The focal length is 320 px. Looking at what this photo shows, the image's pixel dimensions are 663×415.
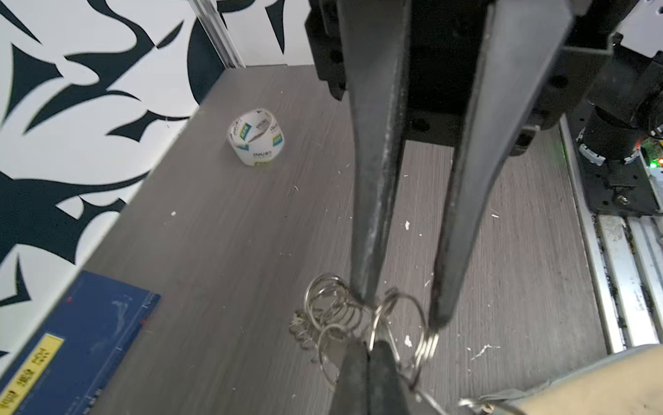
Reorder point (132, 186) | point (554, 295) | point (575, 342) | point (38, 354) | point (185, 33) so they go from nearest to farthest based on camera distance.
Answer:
1. point (575, 342)
2. point (554, 295)
3. point (38, 354)
4. point (132, 186)
5. point (185, 33)

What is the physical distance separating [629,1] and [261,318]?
418mm

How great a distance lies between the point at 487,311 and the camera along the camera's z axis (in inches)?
13.51

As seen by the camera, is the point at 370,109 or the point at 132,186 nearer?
the point at 370,109

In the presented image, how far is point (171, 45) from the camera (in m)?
0.69

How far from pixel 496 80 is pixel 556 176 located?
0.42 metres

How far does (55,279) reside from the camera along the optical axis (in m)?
0.56

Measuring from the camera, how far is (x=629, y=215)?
0.35 meters

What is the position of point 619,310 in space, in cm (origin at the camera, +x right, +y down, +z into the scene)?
(30.0, 10.0, 30.9)

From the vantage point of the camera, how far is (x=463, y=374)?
32.1 centimetres

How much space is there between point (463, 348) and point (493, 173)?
1.030ft

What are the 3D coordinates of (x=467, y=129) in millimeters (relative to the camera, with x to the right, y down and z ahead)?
(34, -18, 74)

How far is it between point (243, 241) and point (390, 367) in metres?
0.43

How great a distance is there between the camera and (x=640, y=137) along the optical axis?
0.34m

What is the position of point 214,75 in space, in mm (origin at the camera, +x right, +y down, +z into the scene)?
(-286, -311, 809)

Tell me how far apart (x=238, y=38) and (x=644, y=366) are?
897 mm

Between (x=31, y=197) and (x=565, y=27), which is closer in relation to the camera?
(x=565, y=27)

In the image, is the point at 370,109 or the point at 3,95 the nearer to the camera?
the point at 370,109

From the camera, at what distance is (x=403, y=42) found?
0.269 feet

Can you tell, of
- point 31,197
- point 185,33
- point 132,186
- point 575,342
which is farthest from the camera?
point 185,33

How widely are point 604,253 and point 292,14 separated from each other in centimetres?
70.8

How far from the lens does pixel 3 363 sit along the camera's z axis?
20.26 inches

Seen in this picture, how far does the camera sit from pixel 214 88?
0.76 m
